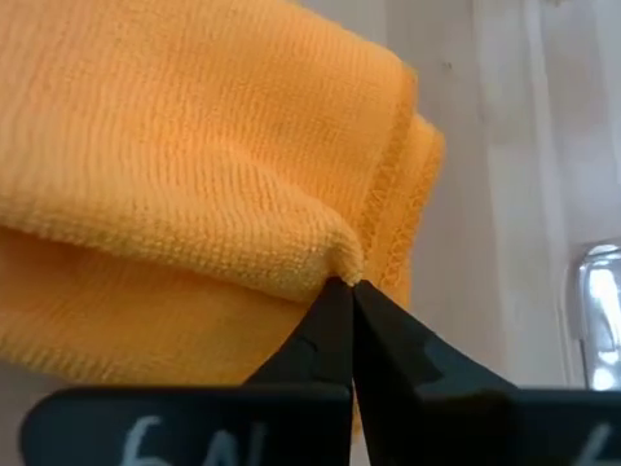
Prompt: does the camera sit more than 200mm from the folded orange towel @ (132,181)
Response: no

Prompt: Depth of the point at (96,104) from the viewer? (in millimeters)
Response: 98mm

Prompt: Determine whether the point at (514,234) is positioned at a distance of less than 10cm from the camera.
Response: no

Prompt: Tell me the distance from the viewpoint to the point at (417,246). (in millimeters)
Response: 155mm

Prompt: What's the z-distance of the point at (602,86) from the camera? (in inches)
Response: 9.0in

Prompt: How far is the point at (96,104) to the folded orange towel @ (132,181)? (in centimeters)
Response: 2.2cm

